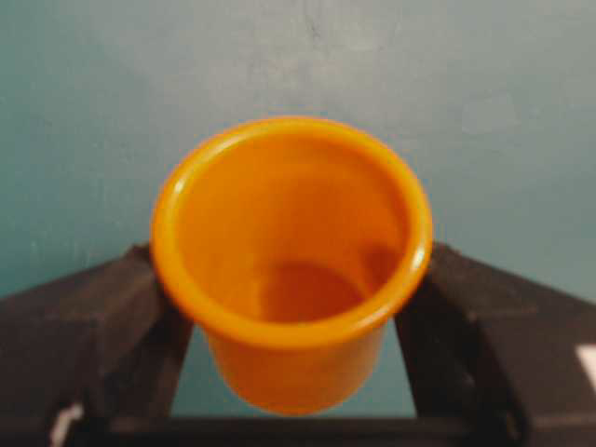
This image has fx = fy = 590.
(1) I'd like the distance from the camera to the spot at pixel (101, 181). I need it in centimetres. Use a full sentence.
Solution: The image puts the spot at pixel (101, 181) at a depth of 25.5cm.
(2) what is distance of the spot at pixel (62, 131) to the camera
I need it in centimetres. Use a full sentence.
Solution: From where the picture was taken, the spot at pixel (62, 131) is about 27.1cm away.
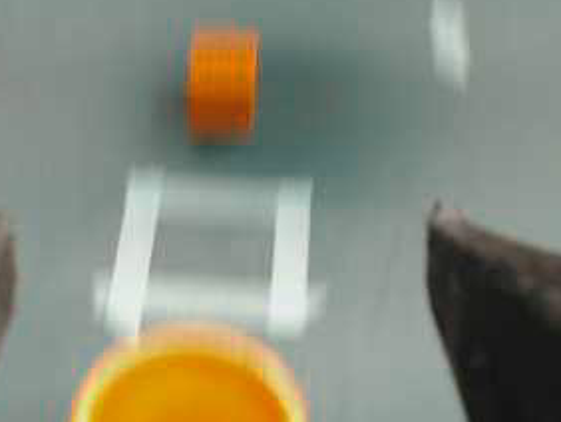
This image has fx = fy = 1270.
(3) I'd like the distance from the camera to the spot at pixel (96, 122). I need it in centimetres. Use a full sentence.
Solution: The image puts the spot at pixel (96, 122) at a depth of 46.9cm.
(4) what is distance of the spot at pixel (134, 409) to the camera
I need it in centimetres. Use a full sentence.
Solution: From where the picture was taken, the spot at pixel (134, 409) is about 34.1cm away.
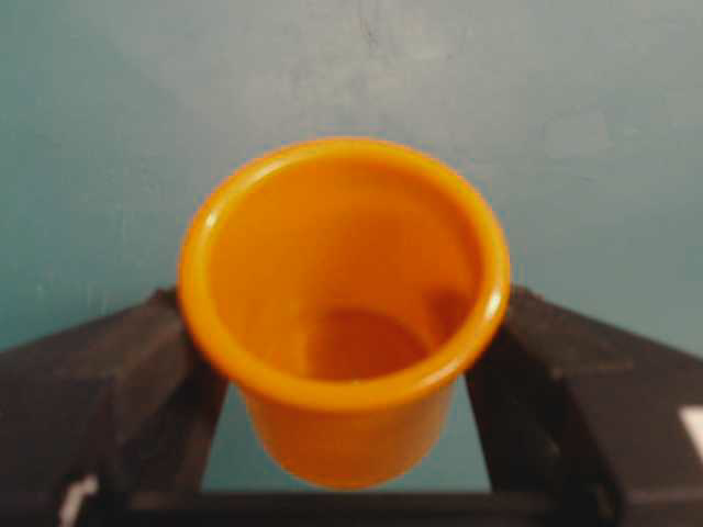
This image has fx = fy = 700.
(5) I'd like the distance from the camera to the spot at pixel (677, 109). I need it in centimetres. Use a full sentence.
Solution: The image puts the spot at pixel (677, 109) at a depth of 26.7cm.
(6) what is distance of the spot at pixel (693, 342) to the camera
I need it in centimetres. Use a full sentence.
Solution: From where the picture was taken, the spot at pixel (693, 342) is about 21.8cm away.
